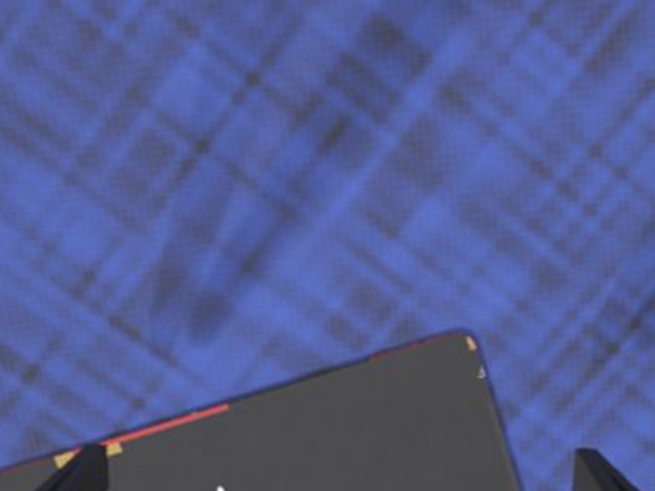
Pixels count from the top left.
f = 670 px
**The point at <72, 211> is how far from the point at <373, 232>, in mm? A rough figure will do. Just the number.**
47

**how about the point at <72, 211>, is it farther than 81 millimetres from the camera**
yes

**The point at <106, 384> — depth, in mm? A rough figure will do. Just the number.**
113

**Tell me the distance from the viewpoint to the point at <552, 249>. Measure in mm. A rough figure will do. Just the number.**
105

